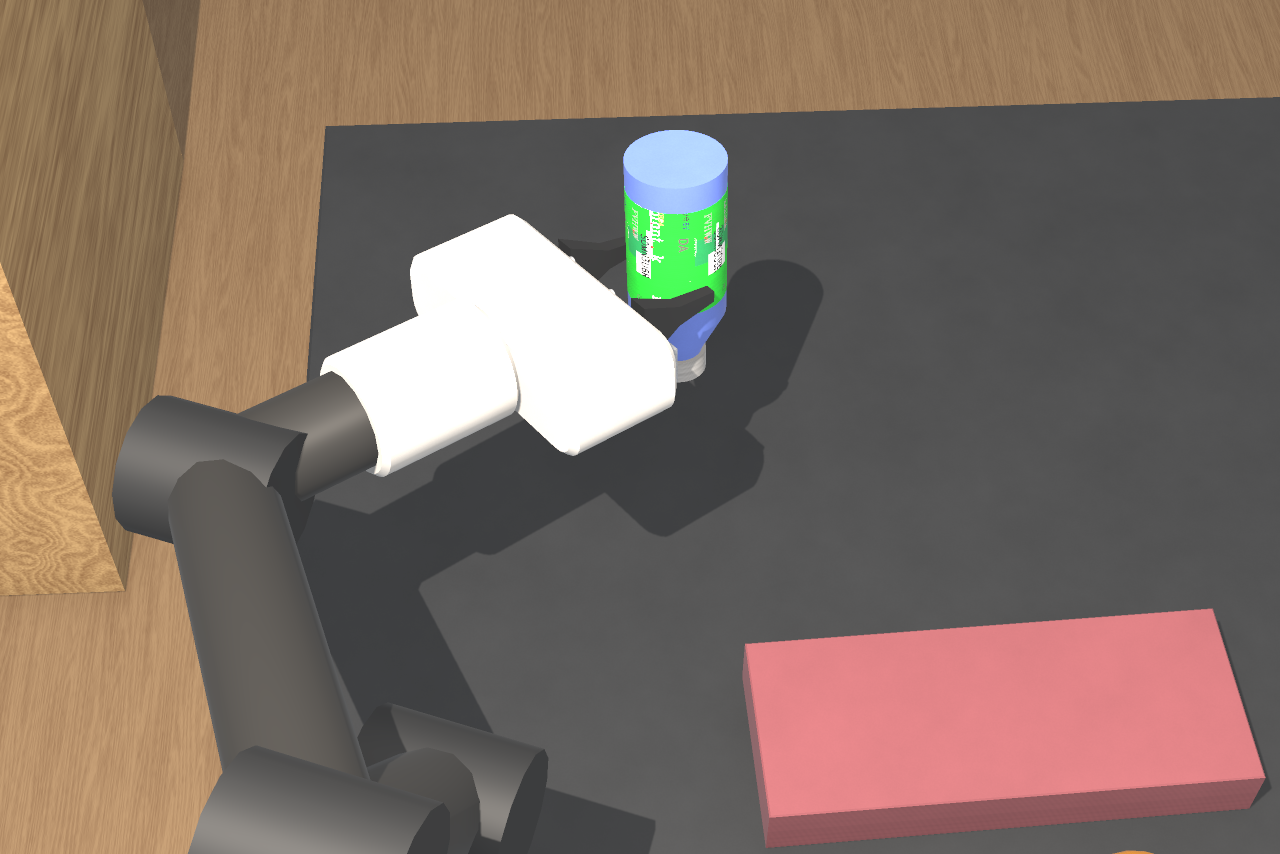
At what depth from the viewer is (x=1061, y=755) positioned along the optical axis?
100.9 centimetres

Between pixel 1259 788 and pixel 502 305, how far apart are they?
18.05 inches

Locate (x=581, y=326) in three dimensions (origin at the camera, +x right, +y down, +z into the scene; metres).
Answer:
(-0.028, -0.048, 0.943)

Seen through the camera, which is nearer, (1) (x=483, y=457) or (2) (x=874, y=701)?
(2) (x=874, y=701)

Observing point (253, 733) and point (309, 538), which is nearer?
point (253, 733)

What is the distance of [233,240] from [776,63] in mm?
707

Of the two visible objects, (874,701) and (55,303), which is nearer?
(874,701)

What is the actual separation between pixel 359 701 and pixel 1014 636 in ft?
1.161

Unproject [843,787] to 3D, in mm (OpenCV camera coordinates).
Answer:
(103, 182, 998)

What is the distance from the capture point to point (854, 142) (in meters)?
1.330

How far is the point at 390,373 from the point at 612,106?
1547mm

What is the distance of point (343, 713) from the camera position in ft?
2.398

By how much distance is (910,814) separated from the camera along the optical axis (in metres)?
0.999

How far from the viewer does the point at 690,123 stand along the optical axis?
134.1 cm

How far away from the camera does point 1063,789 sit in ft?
3.271

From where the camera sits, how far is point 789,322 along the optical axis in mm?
1233

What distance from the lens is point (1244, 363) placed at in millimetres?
1213

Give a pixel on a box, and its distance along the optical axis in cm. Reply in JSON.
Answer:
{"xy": [996, 727], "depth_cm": 101.9}
